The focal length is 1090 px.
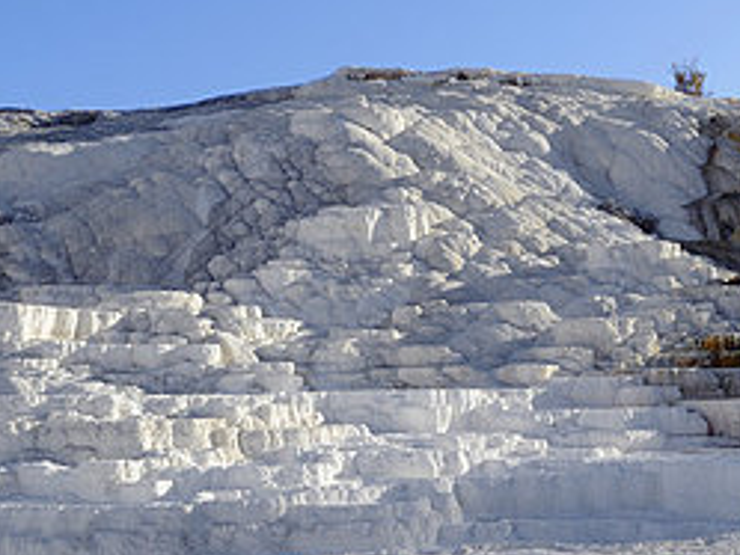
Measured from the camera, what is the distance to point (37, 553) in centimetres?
572

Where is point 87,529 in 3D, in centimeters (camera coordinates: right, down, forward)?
(-143, 131, 583)

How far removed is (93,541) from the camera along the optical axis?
19.0ft

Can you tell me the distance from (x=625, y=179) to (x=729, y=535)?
8.98m

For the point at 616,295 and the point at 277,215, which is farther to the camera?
the point at 277,215

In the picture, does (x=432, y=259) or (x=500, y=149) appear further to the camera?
(x=500, y=149)

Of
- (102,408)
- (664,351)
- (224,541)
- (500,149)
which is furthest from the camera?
(500,149)

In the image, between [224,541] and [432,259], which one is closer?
[224,541]

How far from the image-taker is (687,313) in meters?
9.85

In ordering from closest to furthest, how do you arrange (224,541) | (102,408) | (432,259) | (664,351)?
(224,541)
(102,408)
(664,351)
(432,259)

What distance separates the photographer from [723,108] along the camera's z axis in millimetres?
15258

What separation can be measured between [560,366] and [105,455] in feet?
12.9

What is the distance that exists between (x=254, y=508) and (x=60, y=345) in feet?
8.64

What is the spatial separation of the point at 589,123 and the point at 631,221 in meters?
2.26

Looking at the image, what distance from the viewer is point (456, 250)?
36.7ft

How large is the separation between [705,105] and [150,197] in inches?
312

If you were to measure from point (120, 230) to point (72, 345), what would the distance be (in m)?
4.98

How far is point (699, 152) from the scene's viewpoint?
14.2 meters

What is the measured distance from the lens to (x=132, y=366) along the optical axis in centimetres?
789

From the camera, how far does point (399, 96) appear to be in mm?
15246

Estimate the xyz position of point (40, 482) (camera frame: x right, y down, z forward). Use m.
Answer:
(-1.74, 1.10, 6.09)

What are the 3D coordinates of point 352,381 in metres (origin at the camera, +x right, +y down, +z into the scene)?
(-0.13, 0.83, 8.78)

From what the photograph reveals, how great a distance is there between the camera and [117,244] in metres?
12.6
